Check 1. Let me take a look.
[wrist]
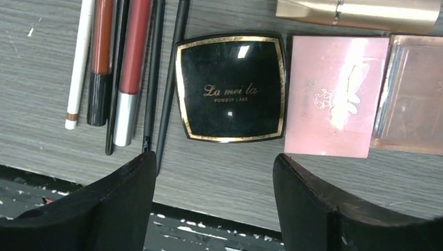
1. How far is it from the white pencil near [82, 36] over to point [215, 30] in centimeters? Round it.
My estimate is 9 centimeters.
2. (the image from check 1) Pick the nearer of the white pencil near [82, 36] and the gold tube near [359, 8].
The gold tube is closer to the camera.
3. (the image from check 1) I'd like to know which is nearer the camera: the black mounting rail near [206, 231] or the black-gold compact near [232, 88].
The black-gold compact is closer to the camera.
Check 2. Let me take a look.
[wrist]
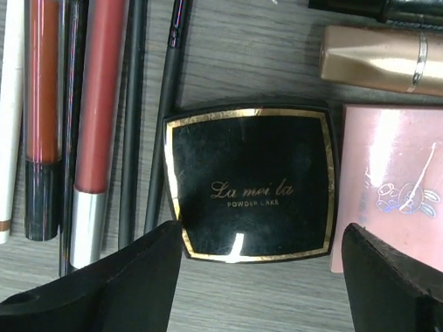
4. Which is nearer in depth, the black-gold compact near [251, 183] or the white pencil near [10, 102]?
It's the black-gold compact.
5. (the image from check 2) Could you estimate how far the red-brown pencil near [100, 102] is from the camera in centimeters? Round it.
Estimated at 15 centimeters.
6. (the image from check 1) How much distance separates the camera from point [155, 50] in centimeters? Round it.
19 centimeters.
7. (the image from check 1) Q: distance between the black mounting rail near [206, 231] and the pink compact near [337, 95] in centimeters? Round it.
Estimated: 15 centimeters.
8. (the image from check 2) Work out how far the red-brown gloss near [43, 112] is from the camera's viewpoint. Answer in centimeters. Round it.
16 centimeters.
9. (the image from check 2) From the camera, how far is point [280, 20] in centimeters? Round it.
14 centimeters or so.
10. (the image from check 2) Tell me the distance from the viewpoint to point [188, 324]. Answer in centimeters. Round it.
Somewhere near 20 centimeters.
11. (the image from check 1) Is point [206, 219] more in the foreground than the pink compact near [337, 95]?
nope
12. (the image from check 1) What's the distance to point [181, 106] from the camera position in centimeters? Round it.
The depth is 19 centimeters.
